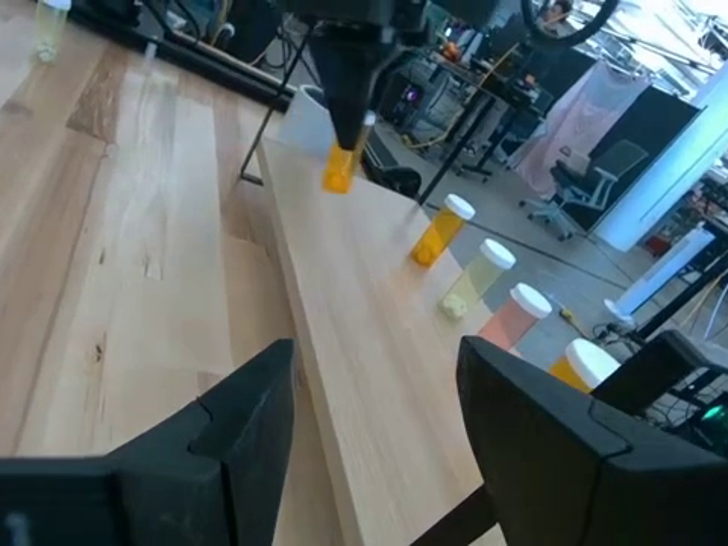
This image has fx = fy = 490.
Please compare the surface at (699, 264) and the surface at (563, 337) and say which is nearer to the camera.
The surface at (563, 337)
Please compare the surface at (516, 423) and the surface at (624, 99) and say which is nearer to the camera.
The surface at (516, 423)
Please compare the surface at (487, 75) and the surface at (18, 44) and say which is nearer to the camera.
The surface at (18, 44)
